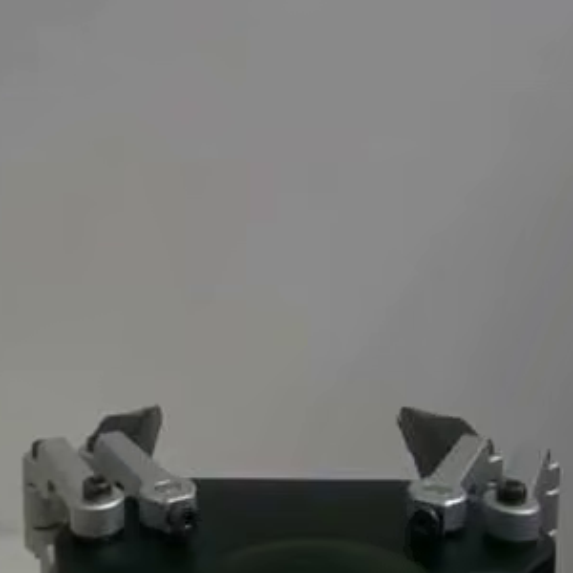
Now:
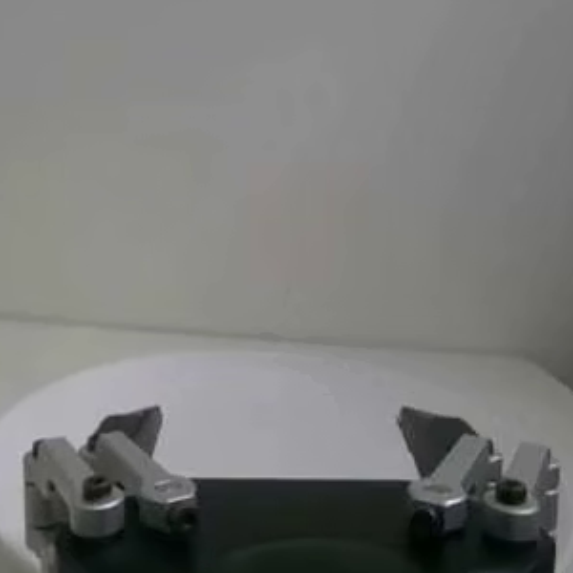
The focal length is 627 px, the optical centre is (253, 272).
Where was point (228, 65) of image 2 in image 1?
[207, 250]
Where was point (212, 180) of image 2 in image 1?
[181, 381]
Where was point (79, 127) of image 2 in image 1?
[34, 305]
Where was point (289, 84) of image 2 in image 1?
[278, 277]
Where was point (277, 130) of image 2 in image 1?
[262, 330]
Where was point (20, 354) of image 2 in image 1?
out of view
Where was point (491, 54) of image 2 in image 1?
[534, 258]
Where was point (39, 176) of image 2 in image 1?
out of view
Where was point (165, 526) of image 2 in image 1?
on the gripper
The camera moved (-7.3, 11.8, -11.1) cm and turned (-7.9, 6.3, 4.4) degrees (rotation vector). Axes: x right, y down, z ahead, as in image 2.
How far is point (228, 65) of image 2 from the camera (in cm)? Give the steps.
Match in image 1: (207, 250)
Lens distortion: small
With the camera's turn undone = (207, 250) rotated by (7.9, -6.3, -4.4) degrees = (131, 168)
Shift in y = 168 - 65 = 103 px
Pixels from centre = 168 - 272 = -104 px
Depth = (focal length × move down - pixels from centre × move ahead) / shift = (627 × 11.8 - (-104) × (-11.1)) / 103 = (7398.6 - 1154.4) / 103 = 6244.2 / 103 = 60.6 cm
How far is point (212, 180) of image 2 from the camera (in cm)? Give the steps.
Match in image 1: (181, 381)
Lens distortion: small
With the camera's turn undone = (181, 381) rotated by (7.9, -6.3, -4.4) degrees = (117, 302)
Shift in y = 302 - 180 = 122 px
Pixels from centre = 302 - 272 = 30 px
Depth = (focal length × move down - pixels from centre × move ahead) / shift = (627 × 11.8 - 30 × (-11.1)) / 122 = (7398.6 - (-333)) / 122 = 7731.6 / 122 = 63.4 cm
